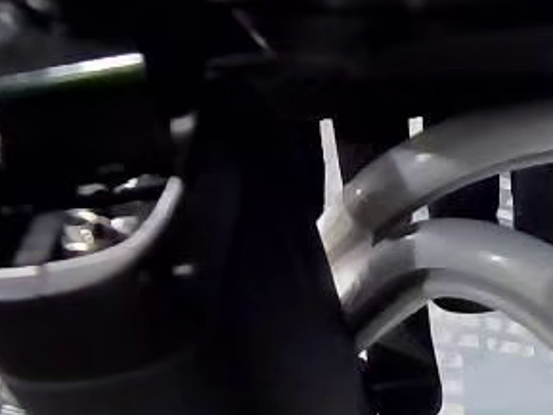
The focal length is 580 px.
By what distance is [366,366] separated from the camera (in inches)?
4.52

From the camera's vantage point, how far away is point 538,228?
0.371 feet

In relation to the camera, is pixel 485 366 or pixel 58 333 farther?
pixel 485 366

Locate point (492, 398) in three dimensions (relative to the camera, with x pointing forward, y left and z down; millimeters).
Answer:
(275, -108, 97)

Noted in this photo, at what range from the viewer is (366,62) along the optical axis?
0.056 m

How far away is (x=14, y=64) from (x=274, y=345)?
0.033 metres

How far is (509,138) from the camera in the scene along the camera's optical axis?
0.072 m

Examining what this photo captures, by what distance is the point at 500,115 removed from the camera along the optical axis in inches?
2.84

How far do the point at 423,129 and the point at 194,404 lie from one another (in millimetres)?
45

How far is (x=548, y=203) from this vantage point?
0.355 ft

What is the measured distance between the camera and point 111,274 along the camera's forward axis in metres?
0.049

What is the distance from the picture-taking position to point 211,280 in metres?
0.051

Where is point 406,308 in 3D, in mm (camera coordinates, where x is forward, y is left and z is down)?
(85, -19, 15)

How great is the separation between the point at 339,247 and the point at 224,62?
0.037 metres

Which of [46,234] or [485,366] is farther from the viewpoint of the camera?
[485,366]

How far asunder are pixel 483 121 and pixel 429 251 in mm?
19

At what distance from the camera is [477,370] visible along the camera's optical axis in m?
0.282

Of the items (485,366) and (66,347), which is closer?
(66,347)

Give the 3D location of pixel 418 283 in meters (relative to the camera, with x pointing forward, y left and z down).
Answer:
(0.081, -0.020, 0.011)

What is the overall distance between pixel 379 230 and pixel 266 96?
0.096ft

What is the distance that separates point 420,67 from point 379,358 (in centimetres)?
7.4
